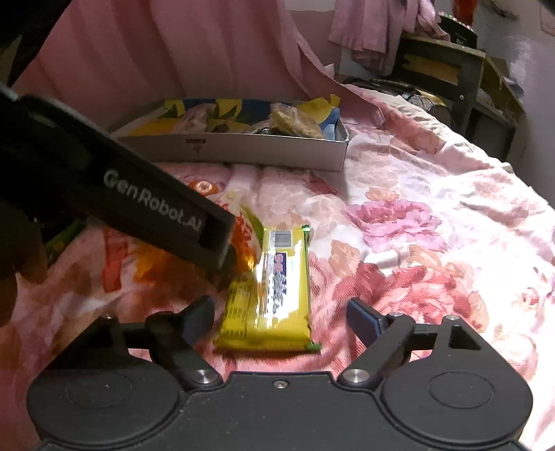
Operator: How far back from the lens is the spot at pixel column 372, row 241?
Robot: Roughly 0.217 m from the viewpoint.
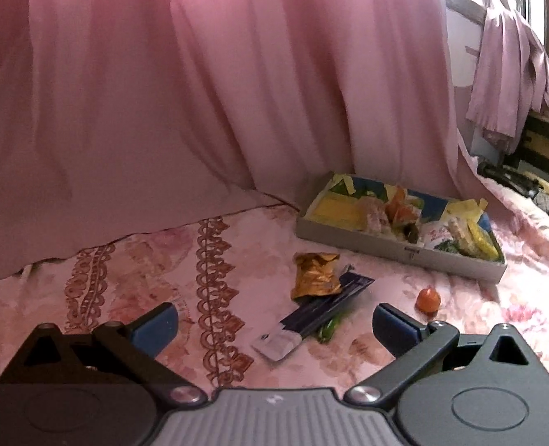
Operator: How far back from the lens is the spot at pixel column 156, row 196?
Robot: Roughly 0.504 m from the viewpoint.
